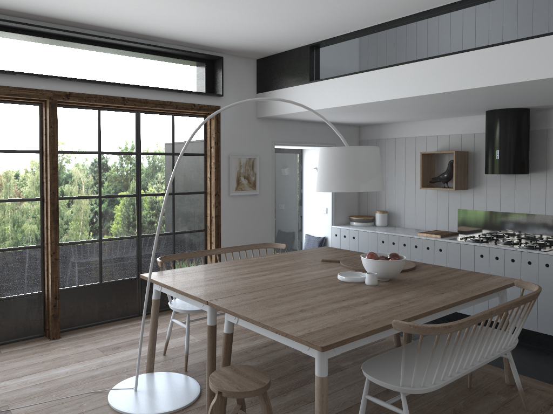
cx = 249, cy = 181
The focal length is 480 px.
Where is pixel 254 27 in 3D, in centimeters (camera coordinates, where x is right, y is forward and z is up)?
(5, 438, 142)

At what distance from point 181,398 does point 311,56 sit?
11.5 feet

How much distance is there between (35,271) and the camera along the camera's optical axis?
435 centimetres

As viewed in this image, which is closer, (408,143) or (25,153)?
(25,153)

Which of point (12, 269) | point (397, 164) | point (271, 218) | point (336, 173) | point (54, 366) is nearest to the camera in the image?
point (336, 173)

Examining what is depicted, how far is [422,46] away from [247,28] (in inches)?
61.3

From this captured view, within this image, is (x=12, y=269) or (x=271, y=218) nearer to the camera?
(x=12, y=269)

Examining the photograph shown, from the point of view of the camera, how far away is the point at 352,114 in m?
5.39

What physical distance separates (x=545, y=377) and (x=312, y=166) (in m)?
3.81

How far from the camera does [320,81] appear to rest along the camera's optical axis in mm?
4880

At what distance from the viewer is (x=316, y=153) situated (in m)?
6.78

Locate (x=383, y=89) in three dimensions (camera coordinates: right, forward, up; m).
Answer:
(1.20, 4.27, 0.83)

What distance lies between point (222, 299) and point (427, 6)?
2.82 metres

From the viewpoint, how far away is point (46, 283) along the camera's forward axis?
4354 mm

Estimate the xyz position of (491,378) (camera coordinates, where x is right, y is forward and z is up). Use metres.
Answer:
(1.78, 3.49, -1.44)

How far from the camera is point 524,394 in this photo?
9.97ft

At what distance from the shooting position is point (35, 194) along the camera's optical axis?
434 cm

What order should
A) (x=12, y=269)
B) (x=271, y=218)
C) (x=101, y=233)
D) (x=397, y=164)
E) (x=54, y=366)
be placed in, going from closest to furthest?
(x=54, y=366) < (x=12, y=269) < (x=101, y=233) < (x=271, y=218) < (x=397, y=164)

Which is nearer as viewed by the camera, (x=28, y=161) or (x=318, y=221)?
(x=28, y=161)

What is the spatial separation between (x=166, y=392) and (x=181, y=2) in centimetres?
288

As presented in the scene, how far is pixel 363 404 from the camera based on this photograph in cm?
257

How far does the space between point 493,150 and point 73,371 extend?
448cm

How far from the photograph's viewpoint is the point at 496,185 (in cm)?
537
